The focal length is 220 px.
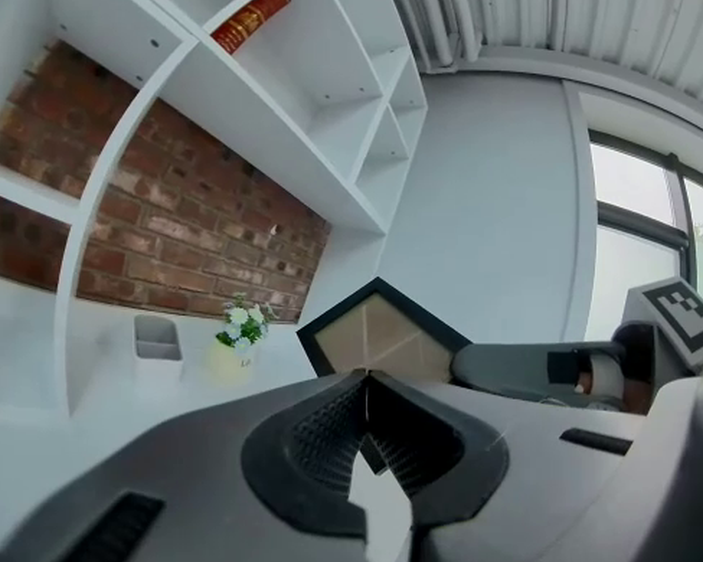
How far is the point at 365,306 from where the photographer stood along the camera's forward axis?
0.221 m

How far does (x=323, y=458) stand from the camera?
7.4 centimetres

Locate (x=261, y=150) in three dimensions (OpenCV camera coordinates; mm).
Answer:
(-208, -293, 431)

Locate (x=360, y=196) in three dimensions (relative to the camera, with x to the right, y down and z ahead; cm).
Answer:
(2.4, -23.0, 56.6)

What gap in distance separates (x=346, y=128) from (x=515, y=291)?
2.887ft

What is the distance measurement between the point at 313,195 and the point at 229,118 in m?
0.316

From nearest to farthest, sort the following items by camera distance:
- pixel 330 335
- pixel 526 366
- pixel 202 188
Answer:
1. pixel 526 366
2. pixel 330 335
3. pixel 202 188

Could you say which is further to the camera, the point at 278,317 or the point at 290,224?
the point at 278,317

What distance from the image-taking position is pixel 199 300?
564mm

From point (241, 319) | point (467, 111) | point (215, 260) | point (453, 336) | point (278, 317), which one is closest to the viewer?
point (453, 336)

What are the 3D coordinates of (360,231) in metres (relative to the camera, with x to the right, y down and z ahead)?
(0.034, -0.188, 0.805)

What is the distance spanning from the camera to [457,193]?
3.127 ft

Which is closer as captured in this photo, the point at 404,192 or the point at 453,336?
the point at 453,336

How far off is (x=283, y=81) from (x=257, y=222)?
1.432 ft

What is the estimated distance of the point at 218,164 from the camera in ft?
1.616

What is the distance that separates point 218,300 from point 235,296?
60 mm

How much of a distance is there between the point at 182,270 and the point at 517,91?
1945 mm

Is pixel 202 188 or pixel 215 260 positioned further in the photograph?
pixel 215 260

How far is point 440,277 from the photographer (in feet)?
3.025

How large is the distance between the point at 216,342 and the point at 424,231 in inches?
36.62

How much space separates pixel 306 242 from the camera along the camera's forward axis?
2.832 feet

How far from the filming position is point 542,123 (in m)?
0.791

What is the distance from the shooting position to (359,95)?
20.74 inches
